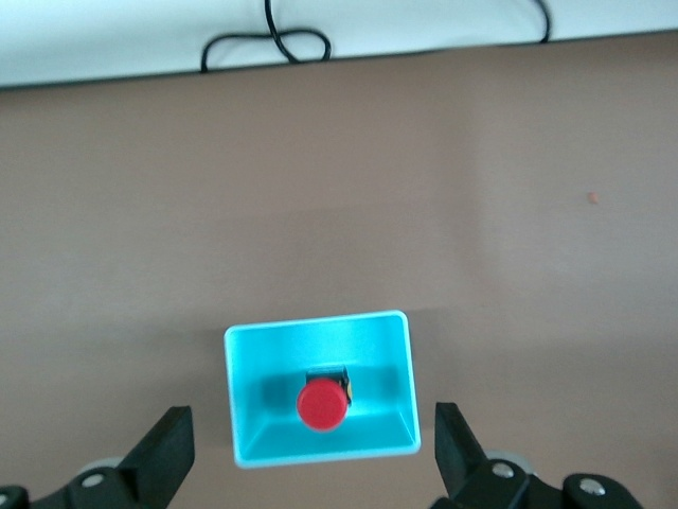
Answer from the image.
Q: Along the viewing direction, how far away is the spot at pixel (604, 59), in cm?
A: 39.6 cm
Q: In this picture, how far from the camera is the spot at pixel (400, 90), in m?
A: 0.401 m
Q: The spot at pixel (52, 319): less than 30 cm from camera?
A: No
